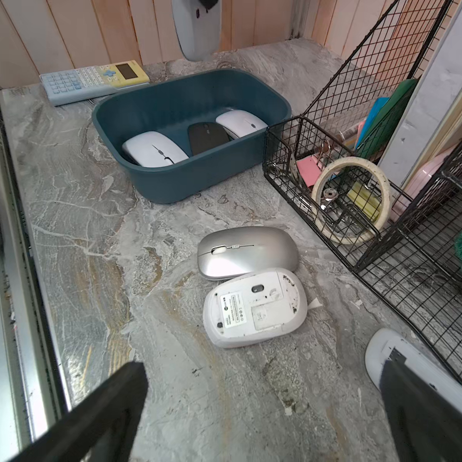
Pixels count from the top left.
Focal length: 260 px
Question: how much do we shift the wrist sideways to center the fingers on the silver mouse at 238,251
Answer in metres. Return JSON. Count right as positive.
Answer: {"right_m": -0.033}

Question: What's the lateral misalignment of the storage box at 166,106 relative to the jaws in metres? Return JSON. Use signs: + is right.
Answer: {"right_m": -0.154}

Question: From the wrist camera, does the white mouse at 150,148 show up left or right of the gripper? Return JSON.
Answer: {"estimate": "left"}

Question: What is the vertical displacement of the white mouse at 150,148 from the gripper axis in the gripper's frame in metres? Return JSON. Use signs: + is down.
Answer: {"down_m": -0.020}

